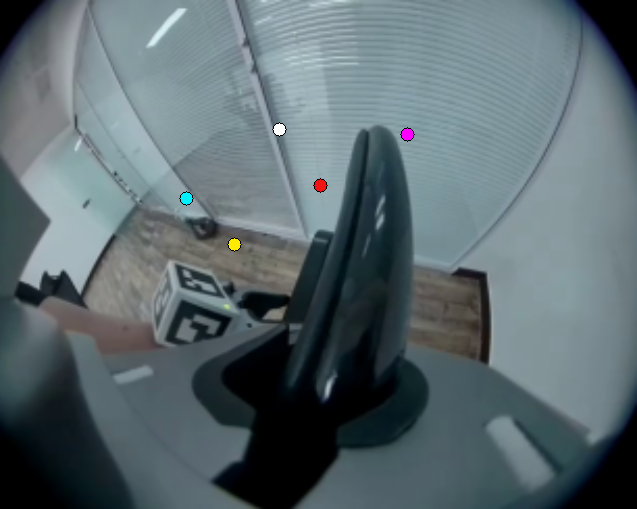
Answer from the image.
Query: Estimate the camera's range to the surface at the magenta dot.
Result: 43.3 cm
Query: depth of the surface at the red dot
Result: 77.8 cm
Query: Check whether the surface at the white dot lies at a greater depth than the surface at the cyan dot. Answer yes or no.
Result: no
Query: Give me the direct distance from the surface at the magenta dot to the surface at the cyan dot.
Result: 183.7 cm
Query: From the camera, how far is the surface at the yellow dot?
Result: 131.8 cm
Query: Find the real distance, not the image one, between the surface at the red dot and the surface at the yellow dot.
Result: 97.8 cm
